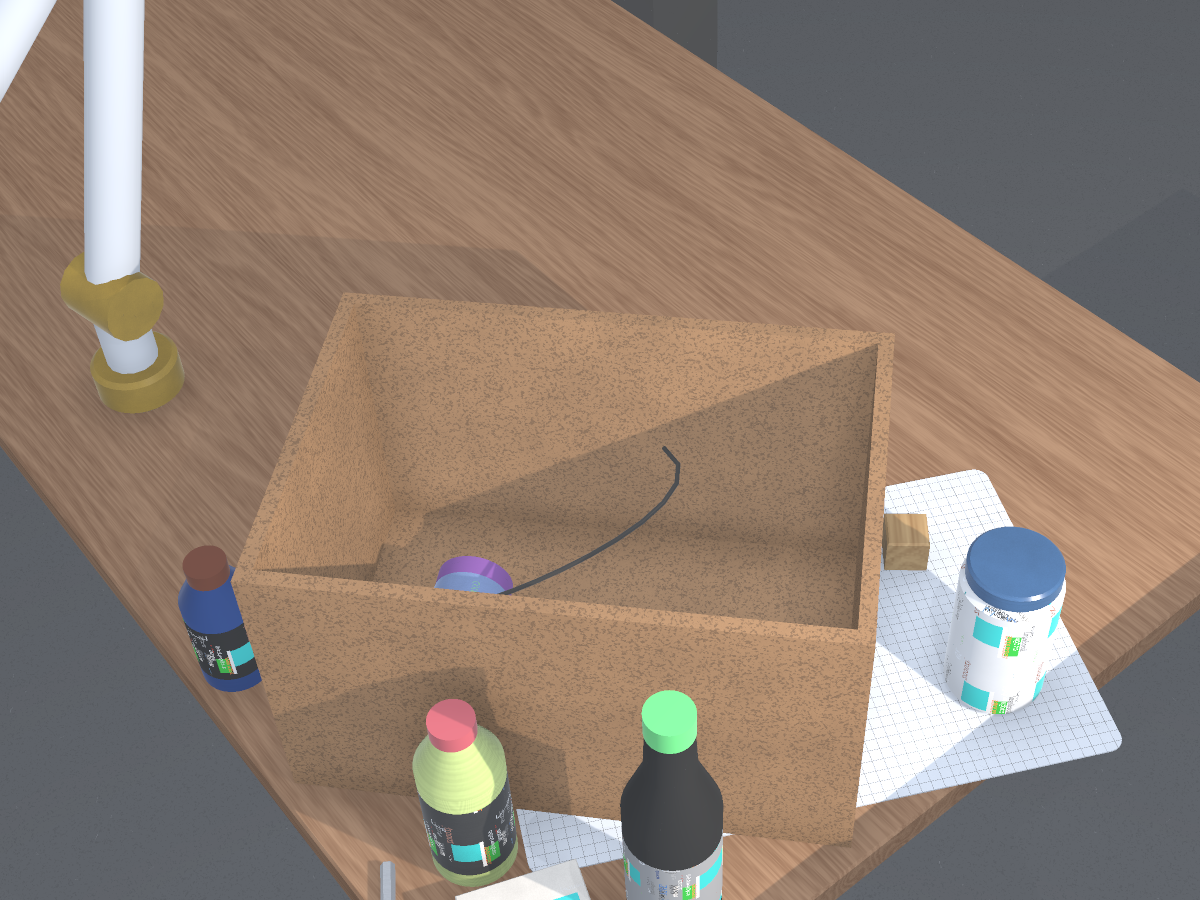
The z-distance from the camera to the jar at (1004, 619) is 1.1 m.
The z-distance from the camera to the bottle at (671, 810) is 1.0 m.
The z-distance from the camera to the surface at (454, 528) is 1.3 m.
The z-distance from the camera to the surface at (355, 689) is 1.1 m.
The z-distance from the camera to the surface at (654, 577) is 1.3 m.
